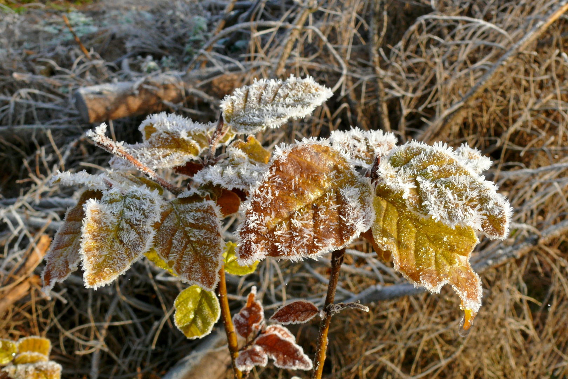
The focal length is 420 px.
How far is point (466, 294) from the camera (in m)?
0.22
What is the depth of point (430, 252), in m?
0.23
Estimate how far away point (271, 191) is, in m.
0.22
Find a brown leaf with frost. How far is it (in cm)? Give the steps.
Location: (304, 205)
Opposite edges: (237, 254), (357, 173)
Span in the image = √((357 - 237)² + (254 - 173)²) = 145 px
True span ≈ 7.7 cm
Depth = focal length · true span / span in the image = 420 · 7.7 / 145 = 22.3 cm
